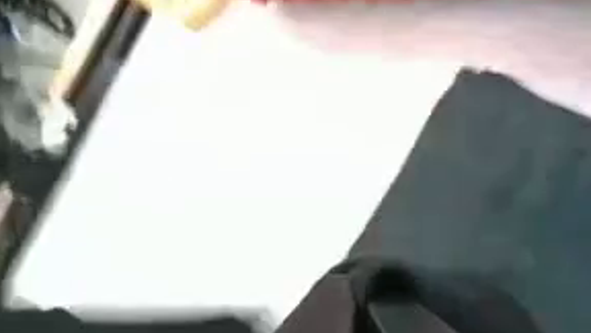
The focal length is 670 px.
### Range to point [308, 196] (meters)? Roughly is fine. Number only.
0.48

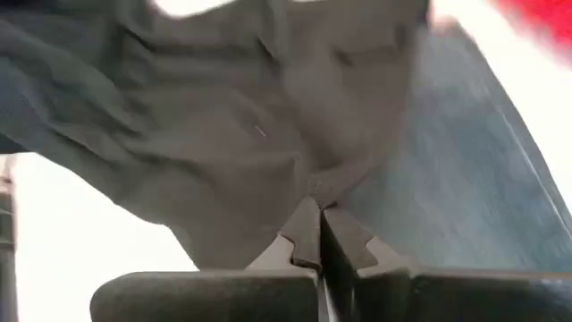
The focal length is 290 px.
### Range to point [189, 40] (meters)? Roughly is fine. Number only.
0.31

